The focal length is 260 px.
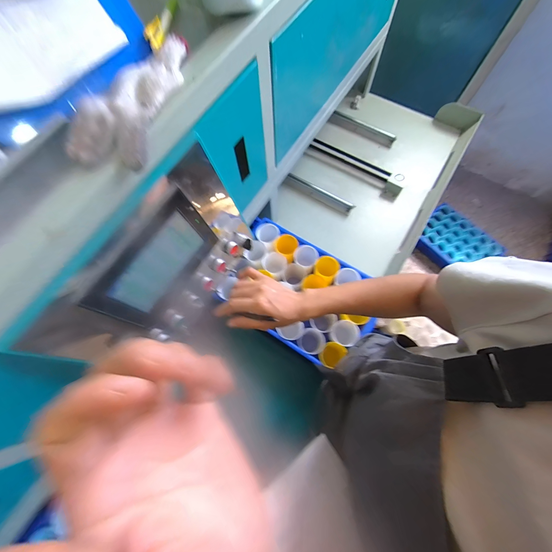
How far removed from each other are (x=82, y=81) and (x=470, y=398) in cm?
52.4

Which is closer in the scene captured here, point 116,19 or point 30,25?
point 30,25

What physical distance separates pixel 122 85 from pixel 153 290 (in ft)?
0.893

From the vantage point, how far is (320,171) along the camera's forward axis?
0.948 m

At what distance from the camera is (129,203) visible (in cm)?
32.3

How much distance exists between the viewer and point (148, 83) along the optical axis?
0.320m

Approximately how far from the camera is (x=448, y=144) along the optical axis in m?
1.005

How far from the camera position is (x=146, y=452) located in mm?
117

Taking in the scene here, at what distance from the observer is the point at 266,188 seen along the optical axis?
70.1 cm

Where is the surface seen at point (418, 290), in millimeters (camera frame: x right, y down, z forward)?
(207, 22, 373)

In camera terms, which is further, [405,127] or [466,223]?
[466,223]

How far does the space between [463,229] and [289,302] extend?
4.739ft

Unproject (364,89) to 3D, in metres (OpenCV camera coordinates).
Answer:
(0.367, -0.770, 1.059)

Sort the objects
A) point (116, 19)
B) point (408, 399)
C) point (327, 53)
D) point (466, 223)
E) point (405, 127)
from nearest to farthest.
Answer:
1. point (408, 399)
2. point (116, 19)
3. point (327, 53)
4. point (405, 127)
5. point (466, 223)

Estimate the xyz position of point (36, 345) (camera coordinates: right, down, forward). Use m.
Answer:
(-0.291, 0.084, 0.312)

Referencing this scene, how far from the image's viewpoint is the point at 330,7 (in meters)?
0.519

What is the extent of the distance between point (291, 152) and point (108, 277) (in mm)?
609

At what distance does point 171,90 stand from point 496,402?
0.462m

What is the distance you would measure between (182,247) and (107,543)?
1.195 feet

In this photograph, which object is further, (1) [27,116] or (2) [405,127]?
(2) [405,127]

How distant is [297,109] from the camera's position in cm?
64.2

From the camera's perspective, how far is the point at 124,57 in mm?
324

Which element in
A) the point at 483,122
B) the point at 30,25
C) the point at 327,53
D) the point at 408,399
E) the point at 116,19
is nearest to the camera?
the point at 408,399
